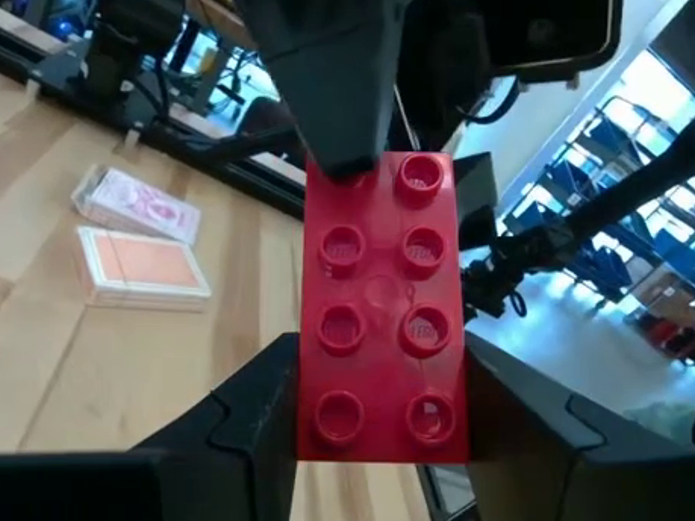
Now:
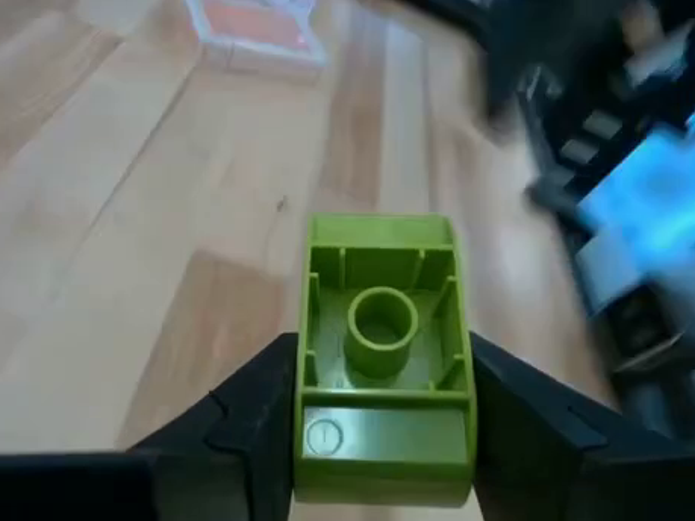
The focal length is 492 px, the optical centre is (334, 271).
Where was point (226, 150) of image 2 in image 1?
[118, 404]
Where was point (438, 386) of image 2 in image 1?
moved
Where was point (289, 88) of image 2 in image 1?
[176, 319]
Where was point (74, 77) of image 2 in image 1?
out of view
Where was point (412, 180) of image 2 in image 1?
hidden
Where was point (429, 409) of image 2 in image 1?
moved
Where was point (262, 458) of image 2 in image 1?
on the gripper
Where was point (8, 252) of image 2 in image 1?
out of view
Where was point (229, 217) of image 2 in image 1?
hidden
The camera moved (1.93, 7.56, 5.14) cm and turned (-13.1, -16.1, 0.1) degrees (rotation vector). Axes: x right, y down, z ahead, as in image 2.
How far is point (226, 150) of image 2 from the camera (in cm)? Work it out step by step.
Match in image 1: (118, 404)
Lens distortion: small
Without the rotation = (118, 404) rotated by (13.1, 16.1, -0.1) degrees = (273, 283)
Disparity in y = 283 - 150 = 133 px
Pixels from centre = 283 - 271 = 12 px
Depth = (focal length * move down - pixels from centre * move ahead) / disparity = (492 * 7.56 - 12 * 5.14) / 133 = (3719.52 - 61.68) / 133 = 3657.84 / 133 = 27.5 cm
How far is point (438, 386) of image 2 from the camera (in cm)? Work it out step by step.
Match in image 1: it moved, so can't triangulate
Depth ~ 9.9 cm
